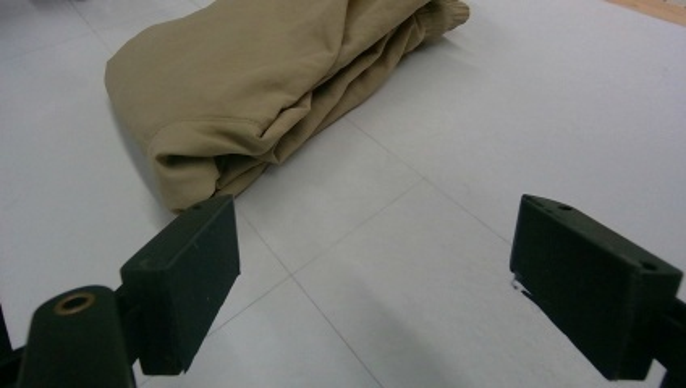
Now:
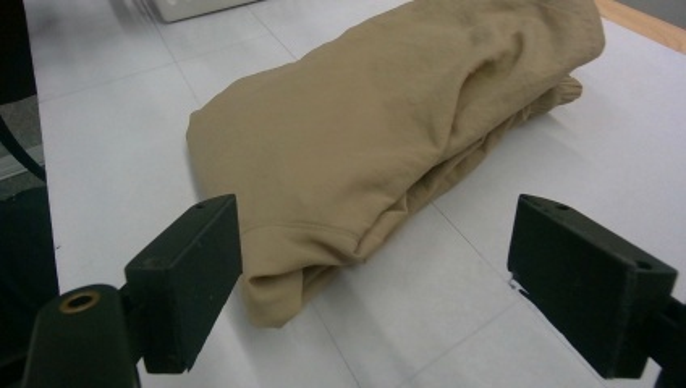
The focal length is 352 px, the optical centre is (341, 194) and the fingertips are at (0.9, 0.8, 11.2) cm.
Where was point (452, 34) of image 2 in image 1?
out of view
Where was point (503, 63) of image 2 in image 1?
out of view
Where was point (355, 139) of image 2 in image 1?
[257, 54]
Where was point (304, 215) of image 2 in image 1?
[209, 110]
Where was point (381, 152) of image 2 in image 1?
[280, 60]
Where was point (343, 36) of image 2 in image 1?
out of view
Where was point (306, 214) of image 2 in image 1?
[210, 109]
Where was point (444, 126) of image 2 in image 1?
[336, 34]
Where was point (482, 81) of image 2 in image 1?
out of view
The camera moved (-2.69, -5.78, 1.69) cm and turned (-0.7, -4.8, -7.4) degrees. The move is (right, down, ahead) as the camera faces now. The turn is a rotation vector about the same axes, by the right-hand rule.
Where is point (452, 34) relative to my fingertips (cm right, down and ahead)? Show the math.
Same point in image 1: out of view, so can't triangulate
Depth ≈ 22.5 cm
Right of the camera = (x - centre x) × depth / focal length = (452 - 341) × 22.5 / 352 = 7.1 cm
Down from the camera = (y - centre y) × depth / focal length = (34 - 194) × 22.5 / 352 = -10.2 cm
From the fingertips = (right, down, depth) - fingertips = (7.1, -10.2, 22.5) - (0.9, 0.8, 11.2) = (6.2, -11.0, 11.3) cm
Is that point where the fingertips would close? no
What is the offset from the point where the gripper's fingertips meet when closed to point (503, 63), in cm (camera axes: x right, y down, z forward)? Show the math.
Same point in image 1: out of view, so can't triangulate
Depth ≈ 19.9 cm
Right of the camera ≈ 9.3 cm
Down from the camera ≈ -7.5 cm
From the fingertips = (right, down, depth) - fingertips = (9.3, -7.5, 19.9) - (0.9, 0.8, 11.2) = (8.4, -8.3, 8.7) cm
Is that point where the fingertips would close? no
